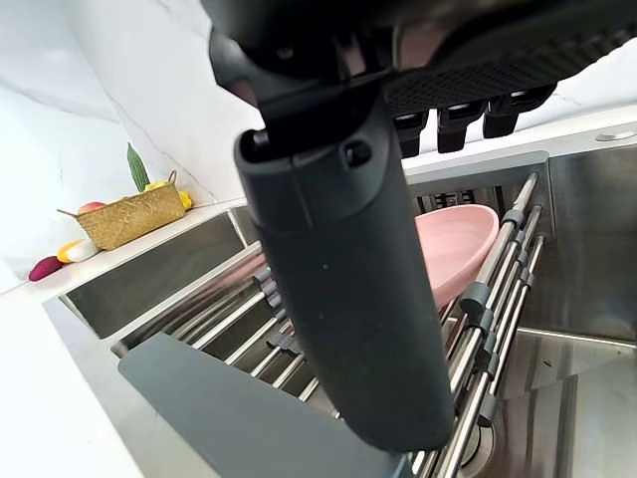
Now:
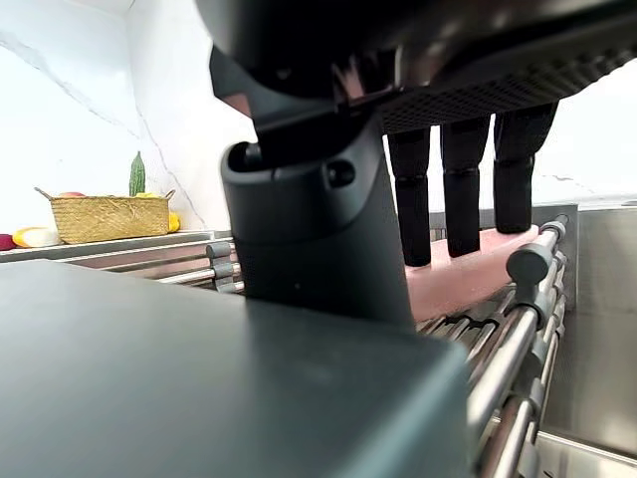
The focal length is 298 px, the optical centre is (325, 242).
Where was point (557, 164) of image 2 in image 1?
hidden
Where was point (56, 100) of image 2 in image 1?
[28, 107]
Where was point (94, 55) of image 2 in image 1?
[42, 46]
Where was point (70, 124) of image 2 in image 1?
[52, 129]
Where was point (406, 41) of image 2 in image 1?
on the gripper
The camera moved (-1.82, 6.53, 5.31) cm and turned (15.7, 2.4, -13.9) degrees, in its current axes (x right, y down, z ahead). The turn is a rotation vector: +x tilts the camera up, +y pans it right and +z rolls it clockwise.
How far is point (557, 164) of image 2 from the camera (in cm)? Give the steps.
Match in image 1: hidden, so can't triangulate
Depth by eye: about 36.3 cm
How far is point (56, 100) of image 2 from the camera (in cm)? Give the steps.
Match in image 1: (28, 107)
Lens distortion: too large to triangulate
Depth by eye: about 87.2 cm
